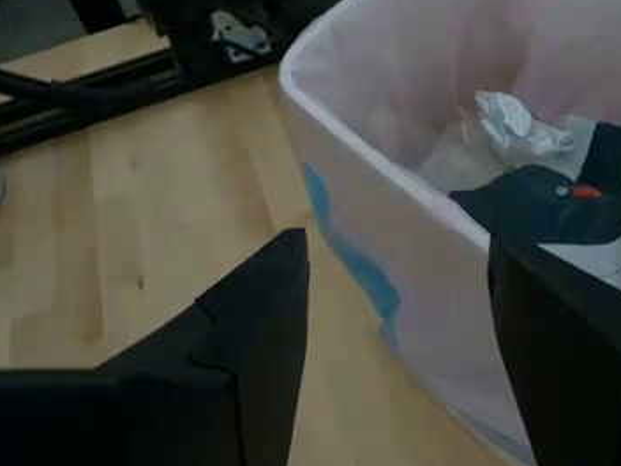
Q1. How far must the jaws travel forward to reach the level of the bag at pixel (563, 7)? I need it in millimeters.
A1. 203

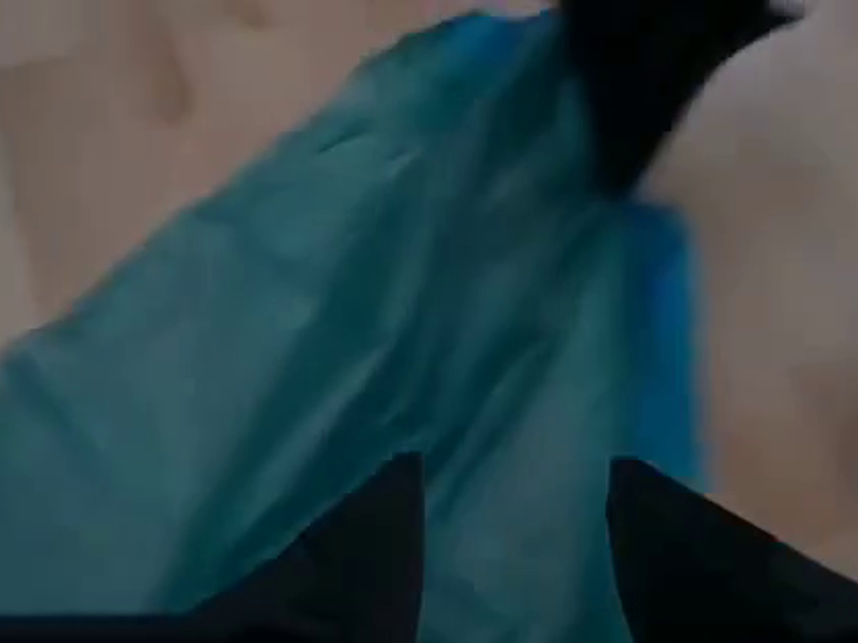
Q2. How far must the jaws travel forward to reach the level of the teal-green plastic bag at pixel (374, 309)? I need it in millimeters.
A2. 178

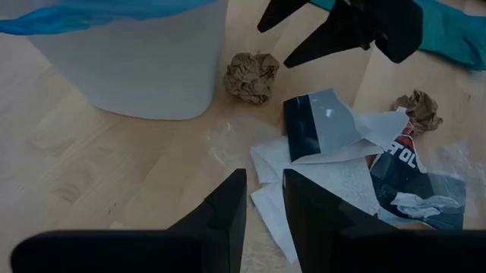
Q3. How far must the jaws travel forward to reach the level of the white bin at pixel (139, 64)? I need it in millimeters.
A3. 85

